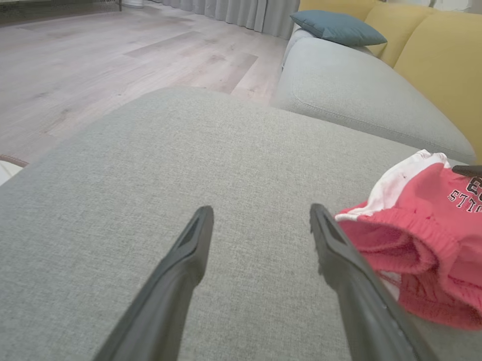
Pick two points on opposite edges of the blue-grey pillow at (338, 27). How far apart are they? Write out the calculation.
Physical size ~ 64.8 cm
Opposite edges: (291, 14), (386, 41)
Apparent size = sqrt((386 - 291)**2 + (41 - 14)**2) = 99 px
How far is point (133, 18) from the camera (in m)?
2.230
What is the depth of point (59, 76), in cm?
109.9
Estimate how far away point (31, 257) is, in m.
0.163
